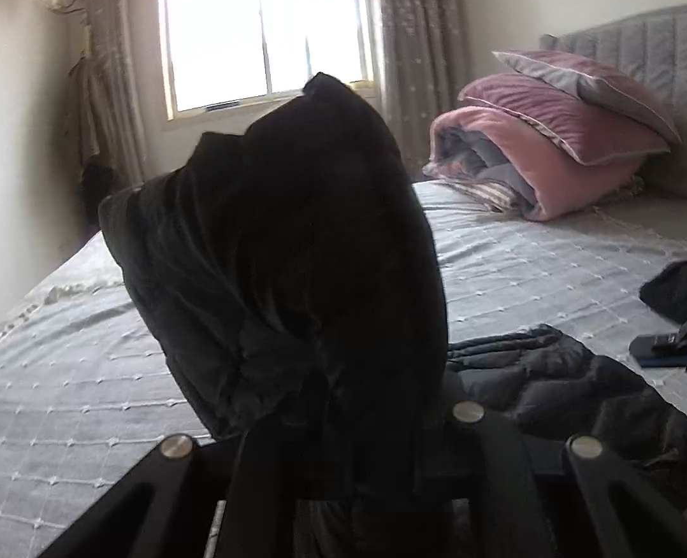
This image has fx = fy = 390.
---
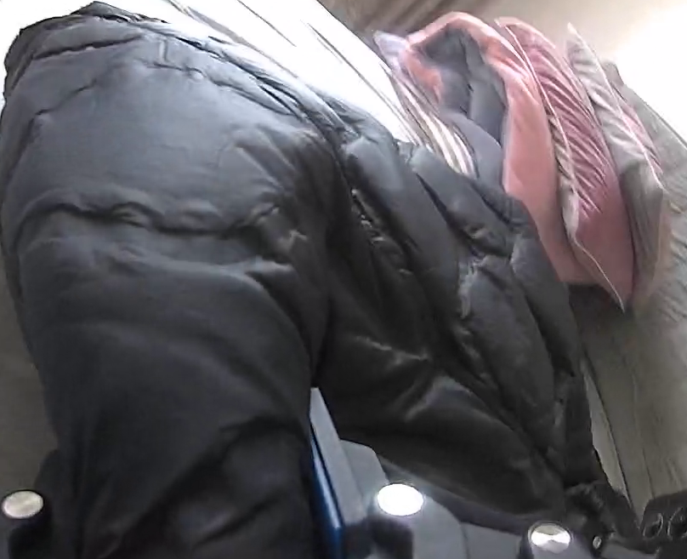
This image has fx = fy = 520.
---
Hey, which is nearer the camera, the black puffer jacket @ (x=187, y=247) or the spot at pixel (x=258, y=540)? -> The spot at pixel (x=258, y=540).
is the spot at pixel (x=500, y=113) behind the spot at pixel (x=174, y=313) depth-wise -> Yes.
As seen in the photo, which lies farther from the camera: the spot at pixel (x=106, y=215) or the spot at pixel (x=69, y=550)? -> The spot at pixel (x=106, y=215).
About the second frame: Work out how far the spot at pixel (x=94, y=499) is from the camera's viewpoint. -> About 0.08 m.
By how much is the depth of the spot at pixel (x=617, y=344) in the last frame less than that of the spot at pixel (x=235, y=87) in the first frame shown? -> 1.06 m.
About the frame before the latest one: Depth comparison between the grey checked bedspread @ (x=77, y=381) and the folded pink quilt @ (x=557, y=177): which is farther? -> The folded pink quilt.
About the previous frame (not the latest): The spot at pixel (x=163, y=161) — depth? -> About 2.21 m.
